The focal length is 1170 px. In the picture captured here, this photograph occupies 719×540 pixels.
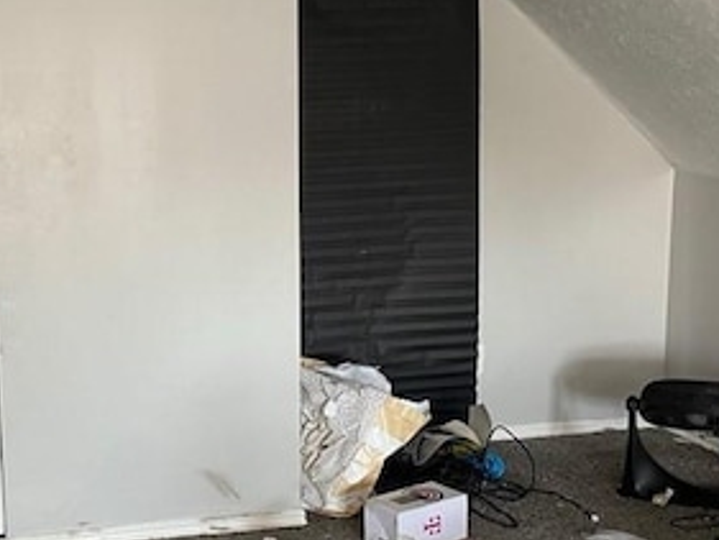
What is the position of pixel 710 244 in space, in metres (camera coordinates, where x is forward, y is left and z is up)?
(4.80, -1.36, 0.10)

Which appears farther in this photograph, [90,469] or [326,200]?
[326,200]

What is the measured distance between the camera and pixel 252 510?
385 centimetres

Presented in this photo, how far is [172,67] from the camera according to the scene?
11.7 ft

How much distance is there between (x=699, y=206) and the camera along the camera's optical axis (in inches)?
191

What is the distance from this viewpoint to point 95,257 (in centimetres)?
357

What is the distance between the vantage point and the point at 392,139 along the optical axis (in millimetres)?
4553

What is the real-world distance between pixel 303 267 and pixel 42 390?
1.25m

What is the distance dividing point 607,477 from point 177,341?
1752 mm

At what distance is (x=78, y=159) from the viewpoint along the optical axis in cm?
351

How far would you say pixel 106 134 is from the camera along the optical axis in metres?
3.53

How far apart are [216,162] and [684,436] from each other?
240 cm

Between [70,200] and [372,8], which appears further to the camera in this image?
[372,8]

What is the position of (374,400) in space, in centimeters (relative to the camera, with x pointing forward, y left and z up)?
(402, -5, -45)

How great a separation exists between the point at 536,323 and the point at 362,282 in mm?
802

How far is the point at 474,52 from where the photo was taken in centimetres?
466

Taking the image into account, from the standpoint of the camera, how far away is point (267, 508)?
3868mm

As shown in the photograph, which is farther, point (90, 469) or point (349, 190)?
point (349, 190)

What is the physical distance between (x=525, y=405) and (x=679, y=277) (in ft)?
2.67

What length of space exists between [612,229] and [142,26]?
2.28 metres

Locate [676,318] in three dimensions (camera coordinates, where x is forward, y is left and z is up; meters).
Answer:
(5.02, -1.29, -0.20)
